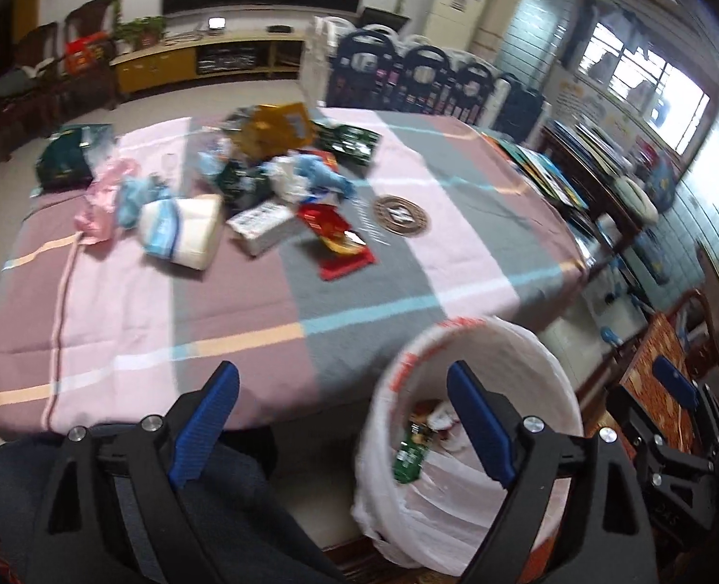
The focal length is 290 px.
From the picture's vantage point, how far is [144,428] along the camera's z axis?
6.2 centimetres

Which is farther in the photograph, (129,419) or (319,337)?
(319,337)

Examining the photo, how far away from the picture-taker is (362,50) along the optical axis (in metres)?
1.14

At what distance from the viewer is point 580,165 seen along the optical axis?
766 millimetres

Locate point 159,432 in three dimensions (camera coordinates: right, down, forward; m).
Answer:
(-0.055, 0.040, 0.061)

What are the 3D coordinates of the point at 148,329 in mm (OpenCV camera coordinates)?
(-197, 36, 223)

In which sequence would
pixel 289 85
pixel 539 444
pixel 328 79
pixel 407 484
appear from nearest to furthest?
1. pixel 539 444
2. pixel 407 484
3. pixel 328 79
4. pixel 289 85

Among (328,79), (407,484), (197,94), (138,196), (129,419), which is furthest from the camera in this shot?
(197,94)

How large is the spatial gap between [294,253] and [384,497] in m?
0.26

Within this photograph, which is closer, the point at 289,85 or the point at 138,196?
the point at 138,196

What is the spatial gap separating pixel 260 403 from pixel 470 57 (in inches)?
119.21

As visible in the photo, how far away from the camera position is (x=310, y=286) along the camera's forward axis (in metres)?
0.30

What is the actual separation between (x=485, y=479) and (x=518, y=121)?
242.0 cm

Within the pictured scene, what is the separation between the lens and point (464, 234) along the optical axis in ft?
1.33

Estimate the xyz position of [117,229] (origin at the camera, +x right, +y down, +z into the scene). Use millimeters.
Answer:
(-300, -77, 268)

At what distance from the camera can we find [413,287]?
0.33 metres

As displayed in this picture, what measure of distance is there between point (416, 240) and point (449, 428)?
0.907 feet

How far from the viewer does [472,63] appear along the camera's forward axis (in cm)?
130.5

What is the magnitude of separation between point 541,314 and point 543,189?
0.31 m

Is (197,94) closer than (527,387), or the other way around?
(527,387)

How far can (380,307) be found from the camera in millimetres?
302

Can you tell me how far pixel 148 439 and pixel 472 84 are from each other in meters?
2.11

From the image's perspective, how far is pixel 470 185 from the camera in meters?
0.49
